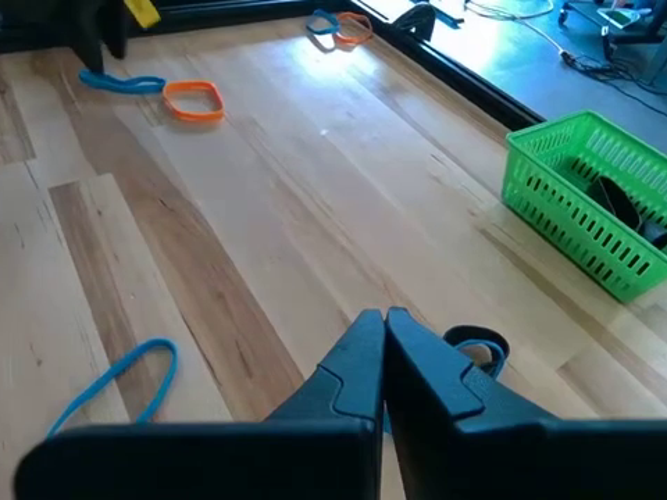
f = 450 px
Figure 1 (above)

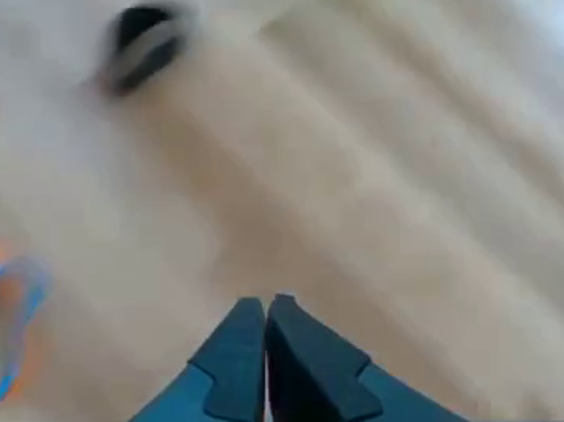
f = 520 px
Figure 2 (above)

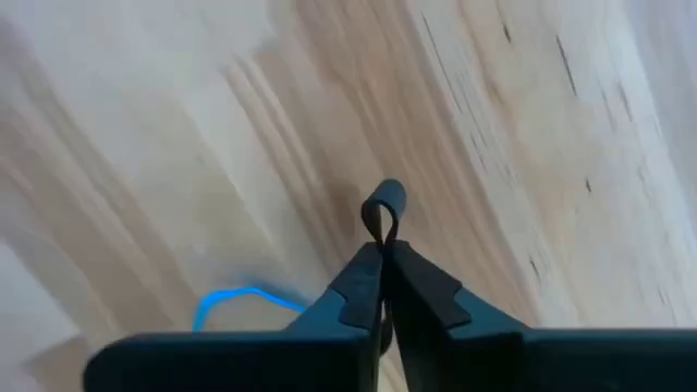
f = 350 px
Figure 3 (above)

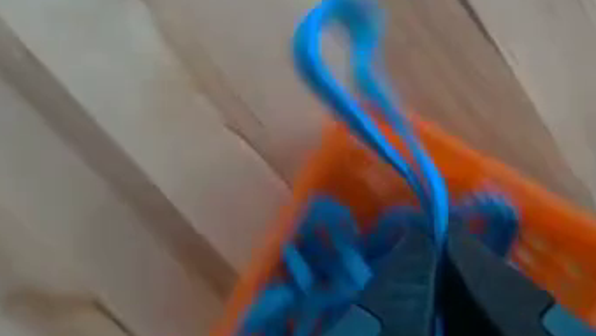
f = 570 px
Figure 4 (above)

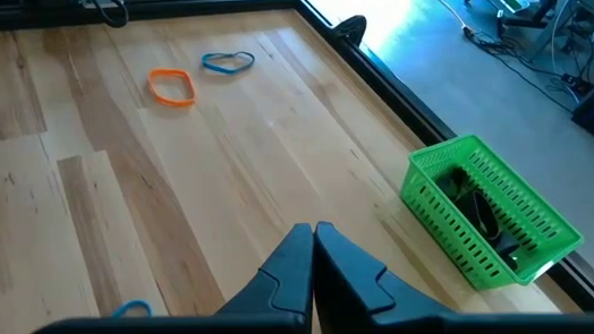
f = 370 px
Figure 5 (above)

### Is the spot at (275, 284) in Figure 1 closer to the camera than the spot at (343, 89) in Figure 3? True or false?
false

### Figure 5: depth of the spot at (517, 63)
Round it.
2.77 m

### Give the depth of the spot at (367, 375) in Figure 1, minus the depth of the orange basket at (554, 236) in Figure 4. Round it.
-0.13 m

